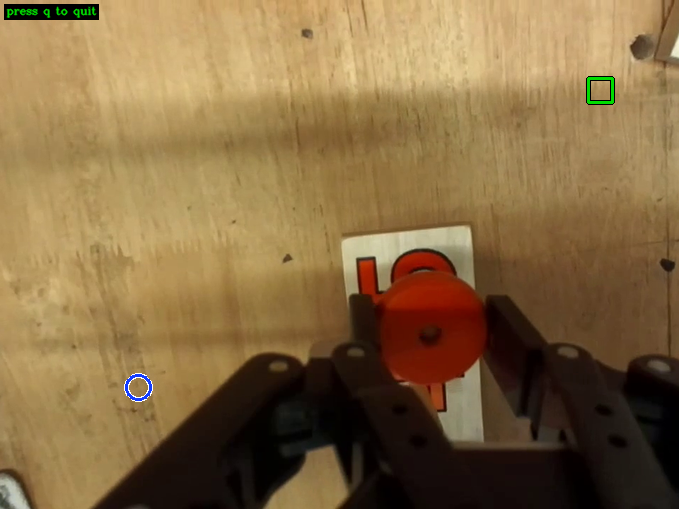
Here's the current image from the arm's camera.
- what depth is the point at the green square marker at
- Around 20.8 centimetres
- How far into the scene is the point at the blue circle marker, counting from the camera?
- Around 24.0 centimetres
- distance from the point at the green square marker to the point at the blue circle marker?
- Around 23.7 centimetres
